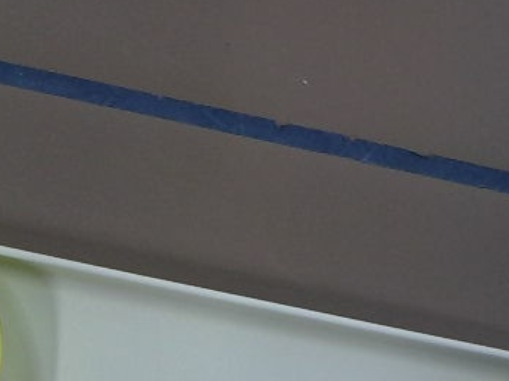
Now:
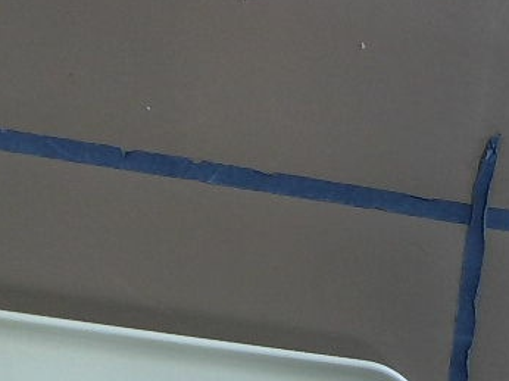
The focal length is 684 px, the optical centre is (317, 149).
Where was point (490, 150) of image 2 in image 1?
out of view
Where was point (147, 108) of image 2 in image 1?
[303, 81]
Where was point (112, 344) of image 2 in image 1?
[261, 320]
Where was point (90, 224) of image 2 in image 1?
[242, 196]
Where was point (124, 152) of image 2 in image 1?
[278, 125]
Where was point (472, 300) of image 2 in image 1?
out of view
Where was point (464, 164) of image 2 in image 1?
out of view
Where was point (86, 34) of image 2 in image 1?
[244, 3]
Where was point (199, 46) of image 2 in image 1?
[358, 20]
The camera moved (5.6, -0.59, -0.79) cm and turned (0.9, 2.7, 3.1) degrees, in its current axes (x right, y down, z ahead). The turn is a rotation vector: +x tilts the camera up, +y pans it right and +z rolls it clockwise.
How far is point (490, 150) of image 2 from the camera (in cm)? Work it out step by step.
In image 1: out of view, so can't triangulate
Depth ≈ 32.6 cm
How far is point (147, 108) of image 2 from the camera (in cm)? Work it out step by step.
In image 1: (303, 81)
Lens distortion: small
With the camera's turn undone = (303, 81) rotated by (-0.9, -2.7, -3.1) degrees = (267, 93)
Shift in x = 267 - 147 = 120 px
Pixels from centre = 267 - 317 = -50 px
Depth = (focal length * move right - pixels from centre * move ahead) / shift = (684 * 5.6 - (-50) * (-0.79)) / 120 = (3830.4 - 39.5) / 120 = 3790.9 / 120 = 31.6 cm
